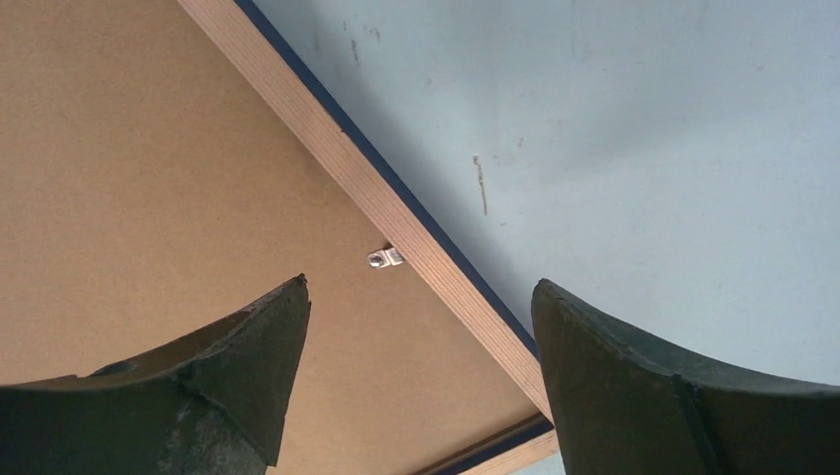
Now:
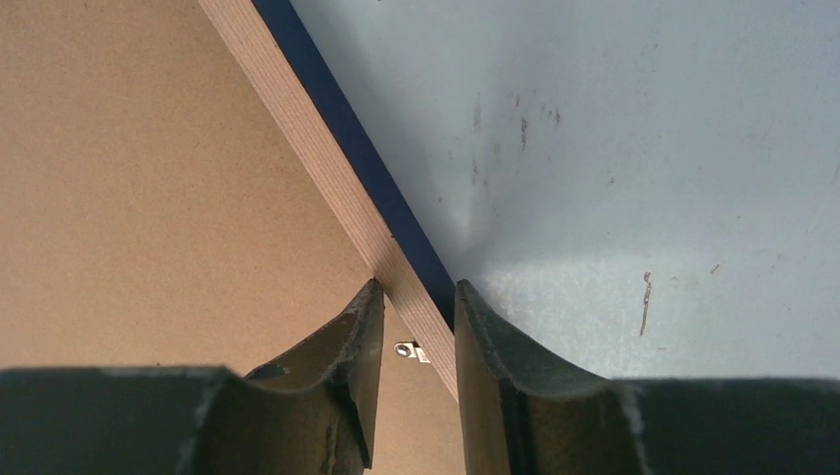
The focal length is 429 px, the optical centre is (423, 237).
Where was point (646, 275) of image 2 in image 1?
[475, 159]
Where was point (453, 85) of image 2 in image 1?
[292, 19]
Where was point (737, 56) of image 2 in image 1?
out of view
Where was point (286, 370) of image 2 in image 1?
on the gripper
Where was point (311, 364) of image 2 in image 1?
on the gripper
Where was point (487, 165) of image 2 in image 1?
[333, 84]
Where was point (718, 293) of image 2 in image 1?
[529, 163]
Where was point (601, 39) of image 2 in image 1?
out of view
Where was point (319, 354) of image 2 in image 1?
on the gripper
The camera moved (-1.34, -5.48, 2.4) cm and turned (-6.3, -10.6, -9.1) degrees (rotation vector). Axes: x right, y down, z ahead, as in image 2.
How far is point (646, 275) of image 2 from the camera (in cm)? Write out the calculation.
Match in image 1: (475, 159)
Lens distortion: small
Corrected for the turn = (475, 159) rotated by (6.3, 10.6, 9.1) degrees = (577, 121)
Shift in y = 121 − 275 = -154 px
Pixels from centre = 121 − 237 = -116 px
Depth = (focal length × move down − pixels from centre × move ahead) / shift = (429 × (-5.48) − (-116) × 2.4) / (-154) = (-2350.92 − (-278.4)) / (-154) = -2072.52 / (-154) = 13.5 cm
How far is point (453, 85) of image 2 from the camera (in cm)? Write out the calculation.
Match in image 1: (292, 19)
Lens distortion: small
Corrected for the turn = (292, 19) rotated by (6.3, 10.6, 9.1) degrees = (410, -48)
Shift in y = -48 − 85 = -133 px
Pixels from centre = -48 − 237 = -285 px
Depth = (focal length × move down − pixels from centre × move ahead) / shift = (429 × (-5.48) − (-285) × 2.4) / (-133) = (-2350.92 − (-684)) / (-133) = -1666.92 / (-133) = 12.5 cm
